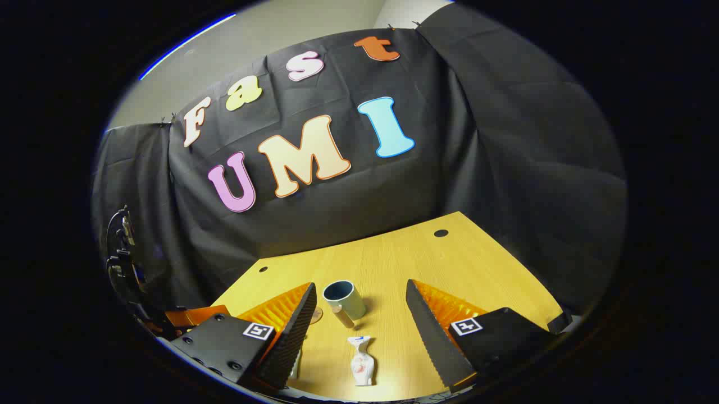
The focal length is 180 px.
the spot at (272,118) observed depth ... 61.0 cm
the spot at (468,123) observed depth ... 59.7 cm
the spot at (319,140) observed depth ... 64.6 cm
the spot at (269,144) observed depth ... 64.2 cm
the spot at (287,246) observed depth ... 82.0 cm
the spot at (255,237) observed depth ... 79.1 cm
